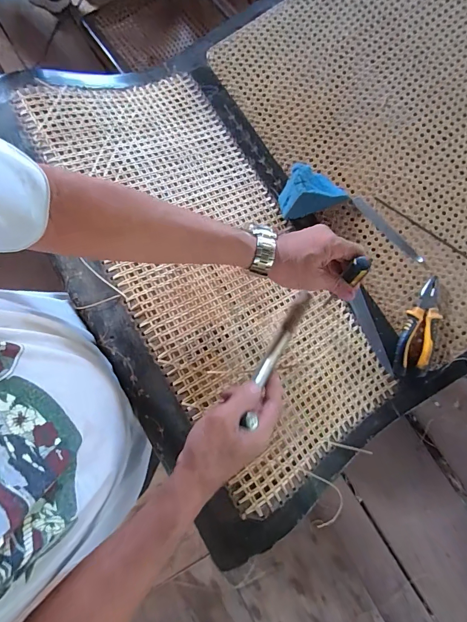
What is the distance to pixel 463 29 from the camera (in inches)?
22.53

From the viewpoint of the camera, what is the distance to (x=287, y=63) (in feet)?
1.98

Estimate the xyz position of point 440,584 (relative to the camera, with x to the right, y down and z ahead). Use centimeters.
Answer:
(70.5, 93.1, 114.4)

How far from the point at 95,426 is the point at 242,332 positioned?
0.763 ft

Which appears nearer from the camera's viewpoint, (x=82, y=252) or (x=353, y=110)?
(x=82, y=252)

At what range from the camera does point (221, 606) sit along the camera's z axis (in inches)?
44.85

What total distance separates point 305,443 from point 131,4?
1.42 meters

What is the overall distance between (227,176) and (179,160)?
0.08 m

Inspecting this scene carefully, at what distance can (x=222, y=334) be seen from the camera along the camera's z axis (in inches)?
18.72

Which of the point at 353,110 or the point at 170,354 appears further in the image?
the point at 353,110

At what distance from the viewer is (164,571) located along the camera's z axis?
46.84 inches

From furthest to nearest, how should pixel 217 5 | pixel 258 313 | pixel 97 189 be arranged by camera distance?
pixel 217 5 > pixel 258 313 > pixel 97 189

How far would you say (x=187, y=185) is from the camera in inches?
21.55

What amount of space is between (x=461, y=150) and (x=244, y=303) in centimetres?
44.7

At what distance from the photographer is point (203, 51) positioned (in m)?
0.63

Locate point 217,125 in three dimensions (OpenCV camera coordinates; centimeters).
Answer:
(-2.7, -33.2, 60.2)

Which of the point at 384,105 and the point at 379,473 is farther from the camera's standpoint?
the point at 379,473

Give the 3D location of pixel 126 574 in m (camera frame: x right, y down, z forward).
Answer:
(-0.093, 0.230, 0.300)

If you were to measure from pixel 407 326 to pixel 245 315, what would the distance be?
0.26 m

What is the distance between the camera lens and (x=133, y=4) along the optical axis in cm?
110.9

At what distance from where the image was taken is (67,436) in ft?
0.94

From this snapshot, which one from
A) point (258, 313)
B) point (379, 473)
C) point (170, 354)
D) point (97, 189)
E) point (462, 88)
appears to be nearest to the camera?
point (97, 189)

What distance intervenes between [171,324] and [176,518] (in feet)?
0.74
